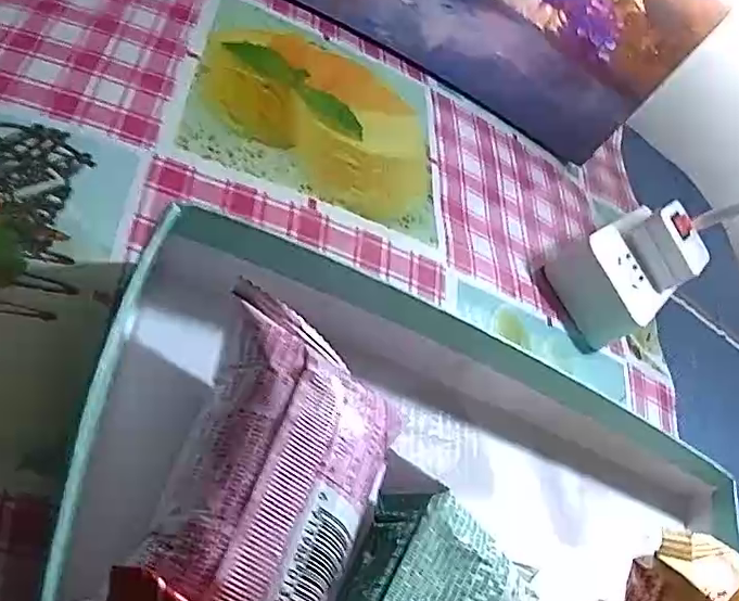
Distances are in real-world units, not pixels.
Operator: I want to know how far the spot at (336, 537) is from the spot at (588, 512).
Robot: 6.1 inches
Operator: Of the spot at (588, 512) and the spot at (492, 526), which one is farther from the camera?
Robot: the spot at (588, 512)
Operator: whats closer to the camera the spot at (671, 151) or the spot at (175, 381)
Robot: the spot at (175, 381)
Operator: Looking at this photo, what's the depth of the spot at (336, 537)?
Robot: 5.8 inches
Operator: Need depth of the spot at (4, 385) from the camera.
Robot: 6.2 inches
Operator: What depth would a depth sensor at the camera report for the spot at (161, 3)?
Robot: 10.5 inches
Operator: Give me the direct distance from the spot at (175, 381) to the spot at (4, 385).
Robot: 1.9 inches
